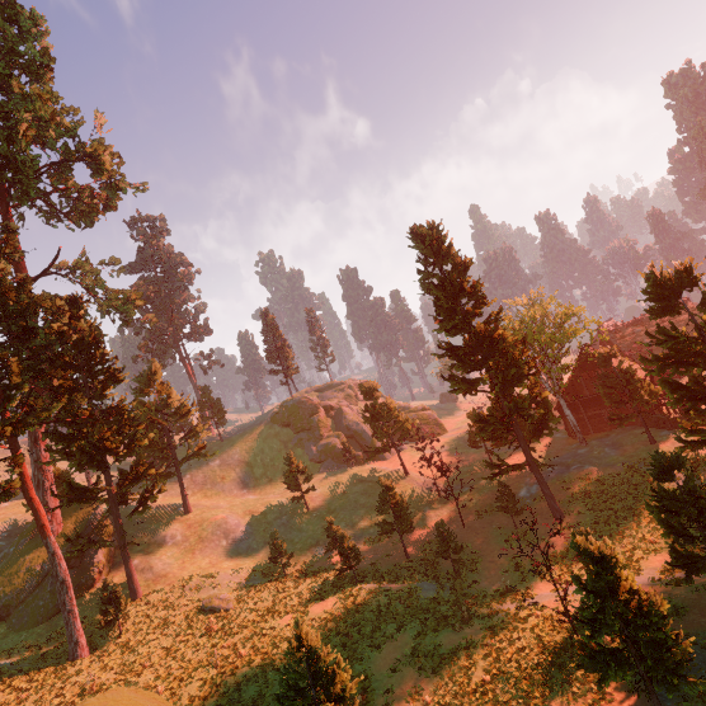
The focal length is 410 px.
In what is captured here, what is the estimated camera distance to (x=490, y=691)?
55.7 ft

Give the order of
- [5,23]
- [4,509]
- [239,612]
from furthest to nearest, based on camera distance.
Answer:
[4,509] > [5,23] > [239,612]

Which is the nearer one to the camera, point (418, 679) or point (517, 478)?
point (418, 679)

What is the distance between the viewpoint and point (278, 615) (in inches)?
1041

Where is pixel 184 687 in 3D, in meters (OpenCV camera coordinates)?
(-8.05, 15.98, 20.40)

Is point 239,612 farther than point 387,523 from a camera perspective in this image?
No

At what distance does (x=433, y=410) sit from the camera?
234 feet

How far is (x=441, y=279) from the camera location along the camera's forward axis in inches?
1205

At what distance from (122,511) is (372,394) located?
3003cm

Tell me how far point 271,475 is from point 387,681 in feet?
117

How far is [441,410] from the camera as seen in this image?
248 ft

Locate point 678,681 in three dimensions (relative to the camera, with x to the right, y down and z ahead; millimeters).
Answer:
(8889, 8913, 11498)

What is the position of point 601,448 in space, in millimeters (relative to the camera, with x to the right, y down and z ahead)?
(22499, 8586, 37124)

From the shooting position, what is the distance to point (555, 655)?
1741 centimetres

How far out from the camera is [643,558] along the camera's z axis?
23313mm

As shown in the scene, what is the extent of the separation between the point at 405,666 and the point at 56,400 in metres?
28.7

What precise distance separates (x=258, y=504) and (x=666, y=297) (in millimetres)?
40353

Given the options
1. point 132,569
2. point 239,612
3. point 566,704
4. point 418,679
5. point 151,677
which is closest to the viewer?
point 566,704

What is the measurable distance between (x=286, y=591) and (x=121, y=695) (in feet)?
51.5

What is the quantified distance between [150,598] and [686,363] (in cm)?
3908

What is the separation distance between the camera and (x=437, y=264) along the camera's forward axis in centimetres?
3143

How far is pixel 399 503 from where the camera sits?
105 ft

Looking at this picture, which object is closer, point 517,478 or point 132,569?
point 132,569
